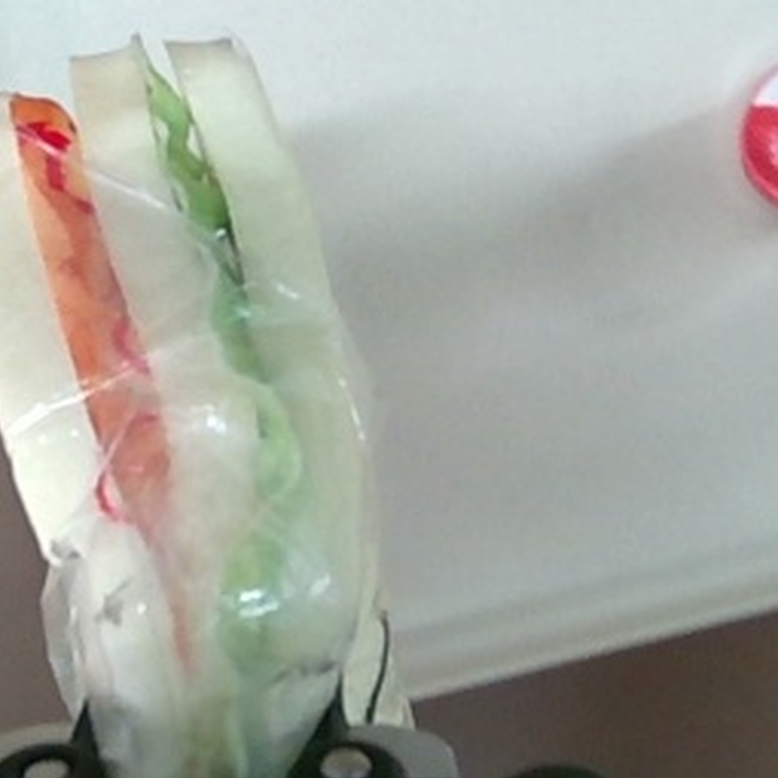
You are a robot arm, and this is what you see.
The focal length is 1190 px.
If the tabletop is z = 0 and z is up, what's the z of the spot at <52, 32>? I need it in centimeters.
It's 0.0 centimetres up.
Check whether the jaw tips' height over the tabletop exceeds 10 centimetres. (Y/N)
Y
